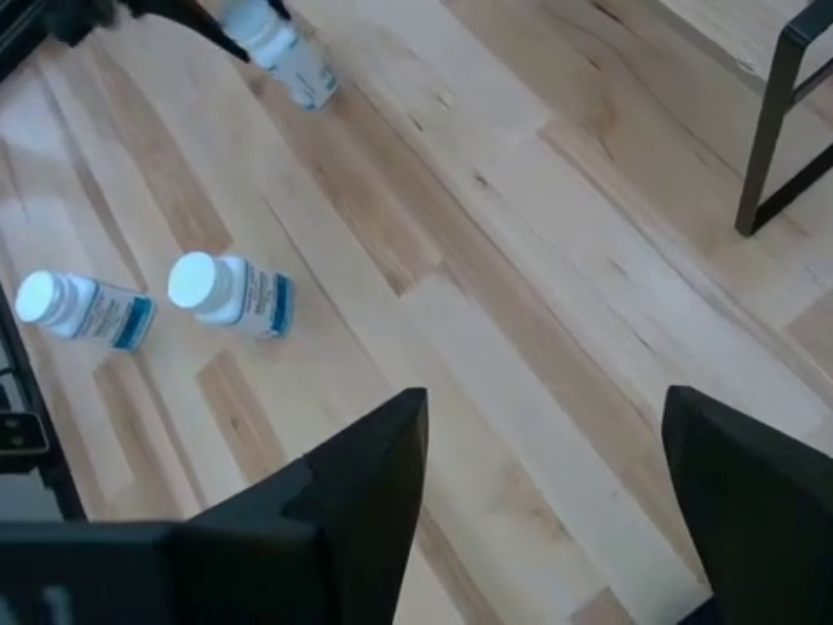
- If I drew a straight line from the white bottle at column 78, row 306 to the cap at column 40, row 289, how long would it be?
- approximately 1.0 inches
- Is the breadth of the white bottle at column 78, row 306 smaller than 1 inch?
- no
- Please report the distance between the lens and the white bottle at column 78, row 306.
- approximately 16.7 inches
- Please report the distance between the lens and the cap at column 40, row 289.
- approximately 16.2 inches
